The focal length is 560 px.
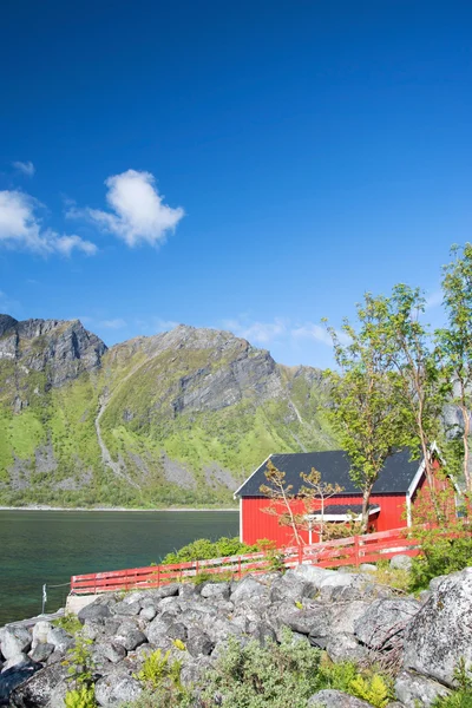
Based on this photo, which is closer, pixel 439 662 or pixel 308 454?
pixel 439 662

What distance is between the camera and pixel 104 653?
16578 millimetres

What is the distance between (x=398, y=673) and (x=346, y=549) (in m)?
9.63

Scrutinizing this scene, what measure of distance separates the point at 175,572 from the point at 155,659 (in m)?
12.0

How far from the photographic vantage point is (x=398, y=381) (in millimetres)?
21359

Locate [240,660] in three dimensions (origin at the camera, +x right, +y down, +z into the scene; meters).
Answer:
(0.08, 5.59, 10.17)

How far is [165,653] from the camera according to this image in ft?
51.9

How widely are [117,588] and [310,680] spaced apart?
17.7 m

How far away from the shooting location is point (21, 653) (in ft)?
64.2

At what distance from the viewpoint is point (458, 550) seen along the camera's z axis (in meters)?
14.9

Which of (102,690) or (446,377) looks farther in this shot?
(446,377)

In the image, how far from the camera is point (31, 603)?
32.5 meters

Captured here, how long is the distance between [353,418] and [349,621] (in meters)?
13.5

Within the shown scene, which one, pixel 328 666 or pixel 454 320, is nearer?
pixel 328 666

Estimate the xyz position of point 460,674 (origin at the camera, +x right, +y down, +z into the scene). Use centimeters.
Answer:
(390, 556, 967)

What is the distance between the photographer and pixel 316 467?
36.7 metres

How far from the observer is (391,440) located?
2523cm

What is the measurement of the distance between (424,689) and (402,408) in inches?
493

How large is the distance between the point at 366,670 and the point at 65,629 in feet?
46.6

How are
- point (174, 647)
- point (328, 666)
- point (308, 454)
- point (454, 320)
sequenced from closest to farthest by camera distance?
point (328, 666), point (174, 647), point (454, 320), point (308, 454)

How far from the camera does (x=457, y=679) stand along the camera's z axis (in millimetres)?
9695

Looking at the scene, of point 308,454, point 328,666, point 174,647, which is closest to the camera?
point 328,666

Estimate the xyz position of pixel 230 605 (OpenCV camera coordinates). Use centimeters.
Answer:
(-18, 870, 1923)
